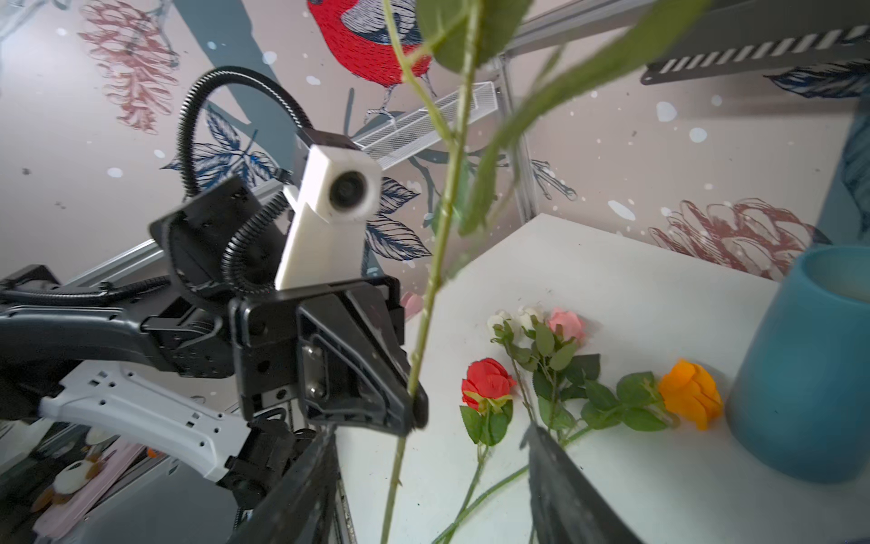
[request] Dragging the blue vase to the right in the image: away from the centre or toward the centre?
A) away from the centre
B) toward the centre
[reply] A
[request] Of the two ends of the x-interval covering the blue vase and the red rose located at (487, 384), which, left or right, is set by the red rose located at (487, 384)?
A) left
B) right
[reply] A
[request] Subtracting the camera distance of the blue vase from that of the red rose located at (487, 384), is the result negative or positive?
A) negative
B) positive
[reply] B
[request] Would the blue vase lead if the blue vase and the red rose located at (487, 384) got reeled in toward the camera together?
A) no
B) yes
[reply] B
